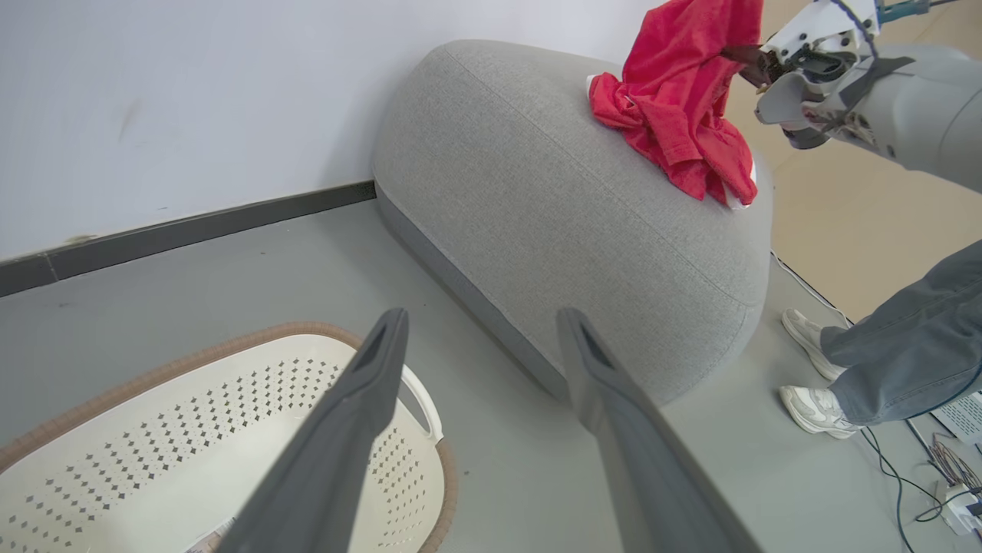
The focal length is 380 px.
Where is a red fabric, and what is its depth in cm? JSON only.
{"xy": [663, 106], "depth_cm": 40.1}
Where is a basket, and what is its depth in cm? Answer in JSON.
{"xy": [131, 477], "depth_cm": 29.0}
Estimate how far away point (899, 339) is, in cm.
80.9
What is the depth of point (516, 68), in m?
0.474
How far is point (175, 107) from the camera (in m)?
0.358
